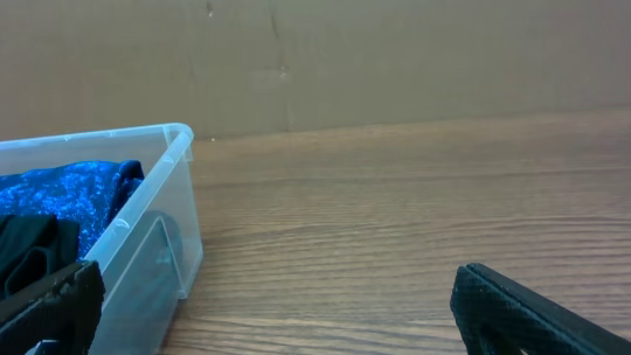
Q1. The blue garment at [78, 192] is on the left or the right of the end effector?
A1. left

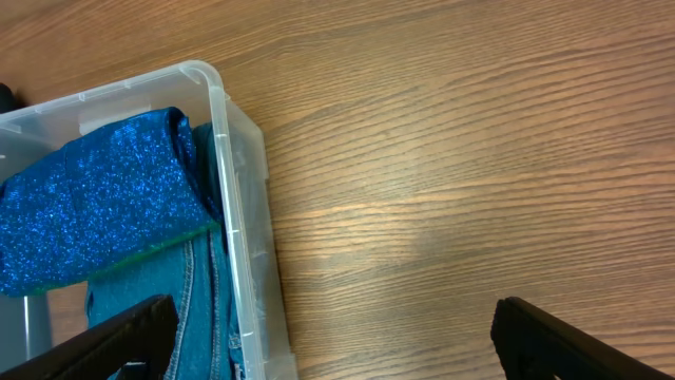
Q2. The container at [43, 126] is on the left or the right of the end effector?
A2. left

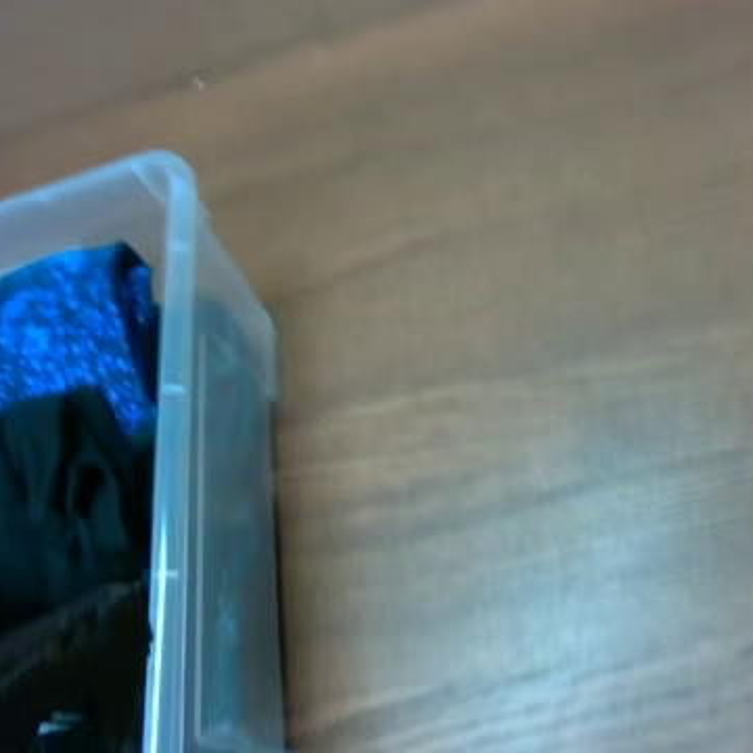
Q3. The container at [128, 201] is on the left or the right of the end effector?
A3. left

